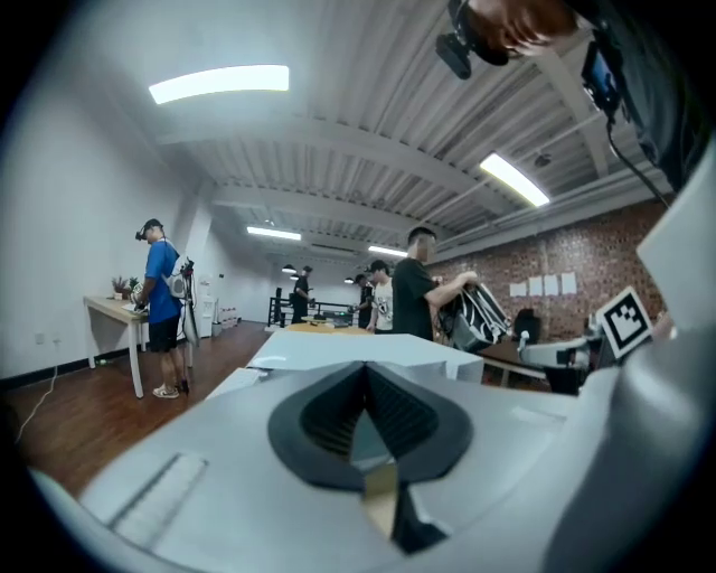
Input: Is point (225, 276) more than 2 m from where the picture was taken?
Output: Yes
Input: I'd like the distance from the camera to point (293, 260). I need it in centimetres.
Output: The depth is 481.3 cm.
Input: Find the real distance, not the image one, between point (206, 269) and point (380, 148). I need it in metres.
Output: 3.835 m or so.
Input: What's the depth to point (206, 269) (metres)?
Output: Somewhere near 2.826 m.
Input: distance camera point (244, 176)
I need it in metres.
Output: I'd say 2.195 m.
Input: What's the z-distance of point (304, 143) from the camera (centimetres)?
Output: Around 140.0 cm.
